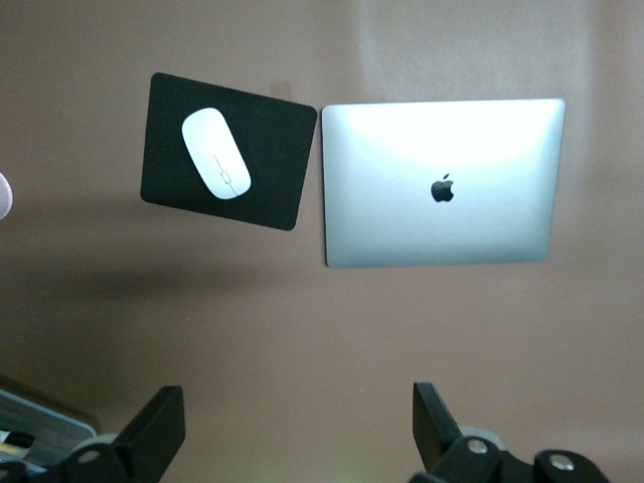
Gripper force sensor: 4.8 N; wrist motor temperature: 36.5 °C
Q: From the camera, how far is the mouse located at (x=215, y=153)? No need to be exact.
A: It's about 47 centimeters away.
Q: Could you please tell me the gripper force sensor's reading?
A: It reads 4.8 N.
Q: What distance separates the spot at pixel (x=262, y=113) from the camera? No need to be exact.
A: That's 48 centimeters.
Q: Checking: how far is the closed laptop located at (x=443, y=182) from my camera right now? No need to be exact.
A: 50 centimeters from the camera.
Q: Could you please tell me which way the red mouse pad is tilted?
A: The mouse pad is actually black, not red, and its right side is tilted downward in the photo.
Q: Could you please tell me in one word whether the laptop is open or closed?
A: Closed
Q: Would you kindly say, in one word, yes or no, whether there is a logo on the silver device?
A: Yes
